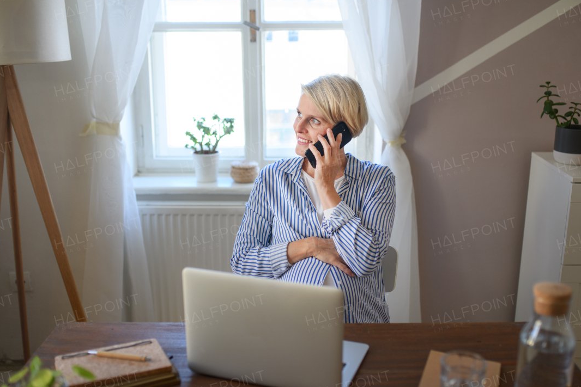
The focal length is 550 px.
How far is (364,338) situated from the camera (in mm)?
1419

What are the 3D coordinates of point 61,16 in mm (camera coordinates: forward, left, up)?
(2079, 854, 660)

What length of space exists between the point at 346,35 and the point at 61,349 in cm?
173

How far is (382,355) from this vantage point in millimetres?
1338

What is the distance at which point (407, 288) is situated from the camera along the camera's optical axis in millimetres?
2628

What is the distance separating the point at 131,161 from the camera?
290 cm

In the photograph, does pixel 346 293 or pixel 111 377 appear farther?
pixel 346 293

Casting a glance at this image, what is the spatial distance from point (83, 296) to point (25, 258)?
0.40 metres

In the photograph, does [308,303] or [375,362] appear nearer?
[308,303]

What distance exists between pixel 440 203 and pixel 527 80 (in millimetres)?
692

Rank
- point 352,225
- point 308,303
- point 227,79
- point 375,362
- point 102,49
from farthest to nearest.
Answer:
point 227,79, point 102,49, point 352,225, point 375,362, point 308,303

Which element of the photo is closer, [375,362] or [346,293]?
[375,362]

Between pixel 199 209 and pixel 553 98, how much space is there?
5.78 ft

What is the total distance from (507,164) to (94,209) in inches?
77.7

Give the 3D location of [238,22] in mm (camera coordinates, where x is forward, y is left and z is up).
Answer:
(2811, 263, 871)

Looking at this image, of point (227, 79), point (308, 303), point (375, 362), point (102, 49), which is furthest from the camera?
point (227, 79)

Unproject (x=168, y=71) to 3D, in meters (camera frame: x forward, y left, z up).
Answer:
(2.93, 0.65, 0.65)

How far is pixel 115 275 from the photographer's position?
104 inches

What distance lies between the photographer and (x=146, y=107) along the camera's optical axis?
9.59 feet

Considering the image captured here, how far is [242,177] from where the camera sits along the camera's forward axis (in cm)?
279

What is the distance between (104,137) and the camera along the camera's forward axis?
8.42 feet

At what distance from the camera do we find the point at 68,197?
273 centimetres

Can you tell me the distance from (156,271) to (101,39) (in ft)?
3.79
